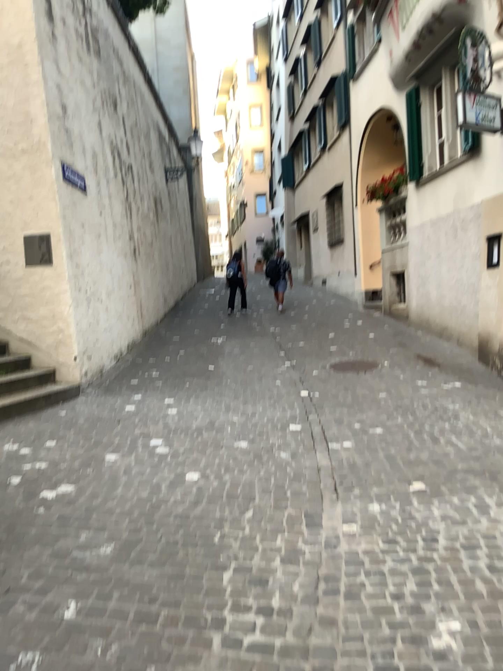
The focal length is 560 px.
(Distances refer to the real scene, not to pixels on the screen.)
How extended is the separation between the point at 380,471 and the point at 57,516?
198 cm

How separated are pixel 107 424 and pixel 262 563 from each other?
2.56 meters

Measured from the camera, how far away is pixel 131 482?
3.49 m

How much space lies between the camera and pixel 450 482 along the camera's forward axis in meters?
3.34

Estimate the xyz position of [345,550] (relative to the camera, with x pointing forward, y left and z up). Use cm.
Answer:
(262, -45, -105)

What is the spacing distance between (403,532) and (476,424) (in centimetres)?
197

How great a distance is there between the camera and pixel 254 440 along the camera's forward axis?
14.4ft

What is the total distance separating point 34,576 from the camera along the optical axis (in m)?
2.44

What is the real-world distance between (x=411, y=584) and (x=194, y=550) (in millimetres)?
1001

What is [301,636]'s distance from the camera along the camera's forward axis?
2.02 m

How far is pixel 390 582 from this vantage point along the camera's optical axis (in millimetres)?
2336

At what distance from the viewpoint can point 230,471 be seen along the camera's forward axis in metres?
3.69

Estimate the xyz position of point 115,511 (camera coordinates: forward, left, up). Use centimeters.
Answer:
(309, 75, -101)

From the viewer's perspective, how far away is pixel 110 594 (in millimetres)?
2301

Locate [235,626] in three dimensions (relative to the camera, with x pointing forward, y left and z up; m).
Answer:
(2.09, 0.05, -1.12)

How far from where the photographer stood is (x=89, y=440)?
431 centimetres
